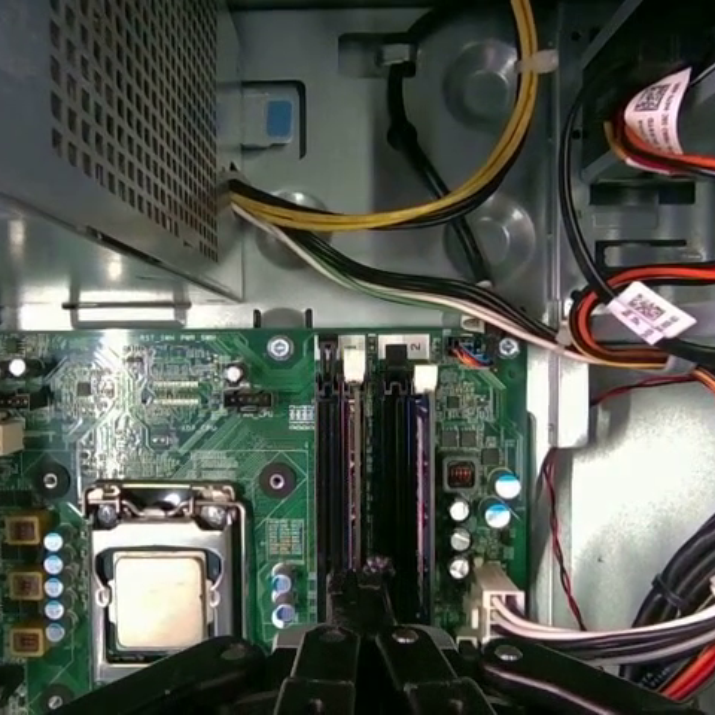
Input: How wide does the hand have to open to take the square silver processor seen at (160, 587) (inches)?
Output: It's about 1.2 inches across.
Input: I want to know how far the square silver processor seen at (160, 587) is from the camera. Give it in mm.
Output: About 188 millimetres from the camera.
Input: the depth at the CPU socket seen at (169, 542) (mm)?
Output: Its depth is about 188 millimetres.
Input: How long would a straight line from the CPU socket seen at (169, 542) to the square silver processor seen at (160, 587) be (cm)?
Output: ~1.5 centimetres
